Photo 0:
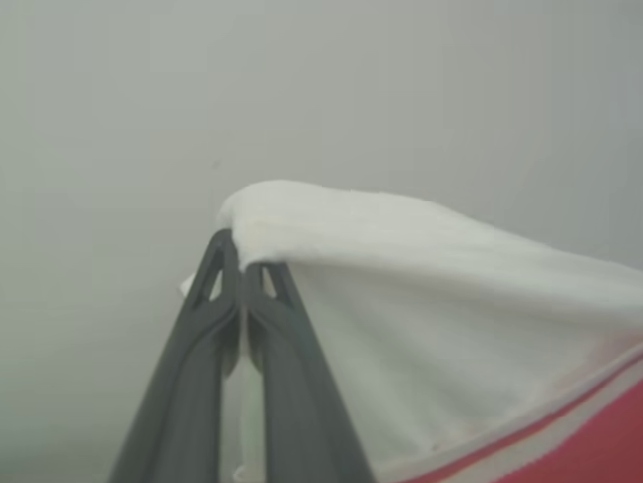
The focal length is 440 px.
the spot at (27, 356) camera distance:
17.4 in
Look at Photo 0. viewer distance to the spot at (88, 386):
19.0 in
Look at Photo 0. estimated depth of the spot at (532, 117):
19.5 in
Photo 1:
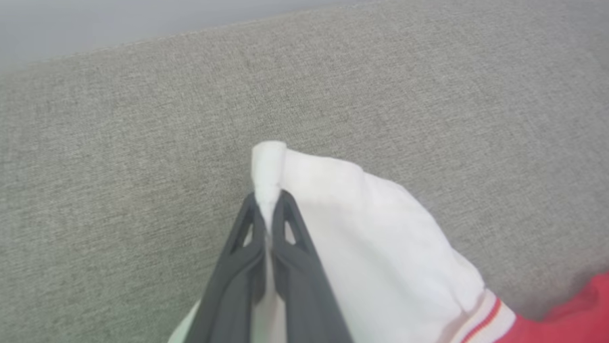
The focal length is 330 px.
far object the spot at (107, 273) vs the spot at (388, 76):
The spot at (388, 76)
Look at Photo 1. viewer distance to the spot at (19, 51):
12.0 in
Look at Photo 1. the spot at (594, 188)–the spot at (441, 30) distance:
5.4 in
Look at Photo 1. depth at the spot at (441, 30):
9.3 in
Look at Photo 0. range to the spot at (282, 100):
16.7 in
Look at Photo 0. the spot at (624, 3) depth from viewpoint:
18.3 in
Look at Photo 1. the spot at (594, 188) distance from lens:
7.9 in
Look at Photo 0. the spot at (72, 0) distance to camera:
13.2 in
